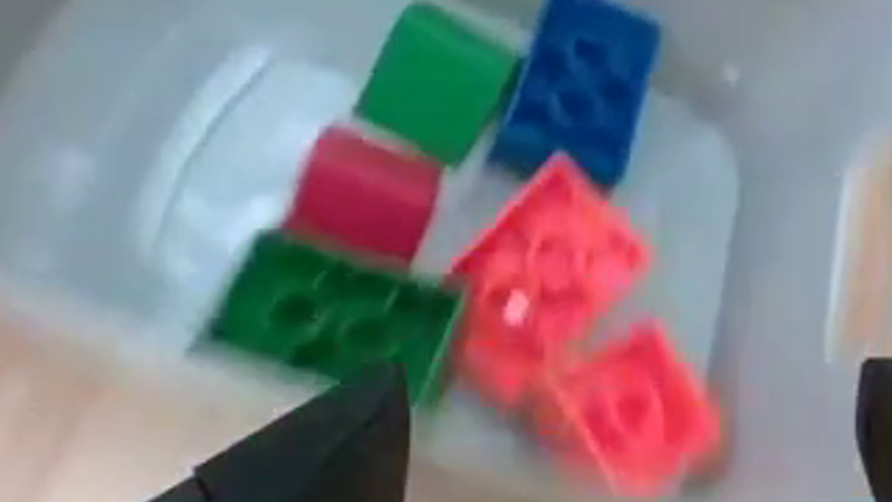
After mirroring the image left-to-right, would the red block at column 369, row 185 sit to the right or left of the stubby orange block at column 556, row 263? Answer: right
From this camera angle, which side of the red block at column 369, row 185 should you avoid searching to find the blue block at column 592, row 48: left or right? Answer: left
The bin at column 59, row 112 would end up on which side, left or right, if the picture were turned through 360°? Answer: left
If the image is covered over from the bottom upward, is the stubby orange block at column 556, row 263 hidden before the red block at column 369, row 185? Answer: yes
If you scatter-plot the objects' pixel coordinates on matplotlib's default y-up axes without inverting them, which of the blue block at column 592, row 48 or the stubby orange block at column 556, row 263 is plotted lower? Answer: the blue block
